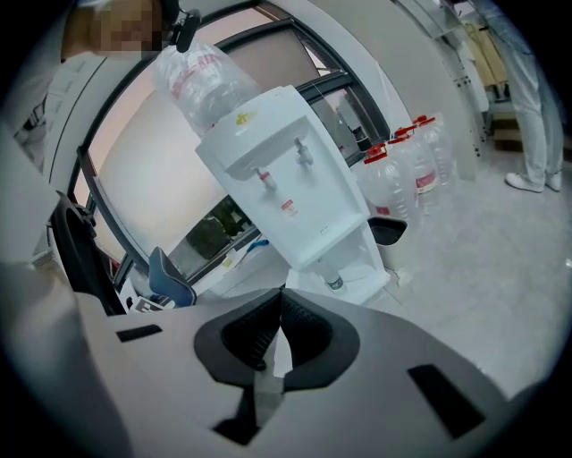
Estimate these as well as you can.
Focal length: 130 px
Given the point at (254, 190) and the point at (248, 130), return the one closer to the camera.
Answer:
the point at (248, 130)
How far away does the dispenser at (286, 179) sit from the point where this was shot?
Answer:
about 34.7 cm
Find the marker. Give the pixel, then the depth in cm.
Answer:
no marker in this image
Let me know the depth of the point at (243, 207).
Answer:
about 32.1 cm
